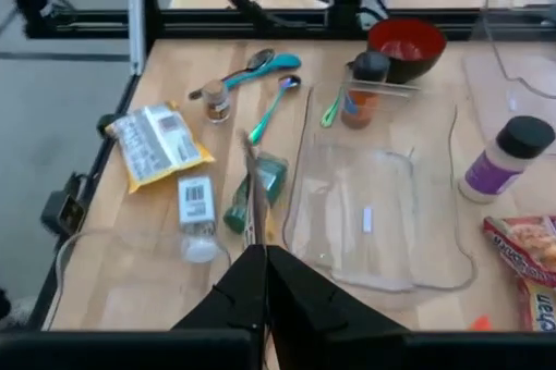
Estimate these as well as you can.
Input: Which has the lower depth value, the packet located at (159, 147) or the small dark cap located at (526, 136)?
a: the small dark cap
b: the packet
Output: a
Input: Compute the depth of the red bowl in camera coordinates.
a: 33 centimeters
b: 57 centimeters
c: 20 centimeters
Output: b
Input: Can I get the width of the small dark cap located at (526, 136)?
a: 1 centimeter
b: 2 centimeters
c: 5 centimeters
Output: c
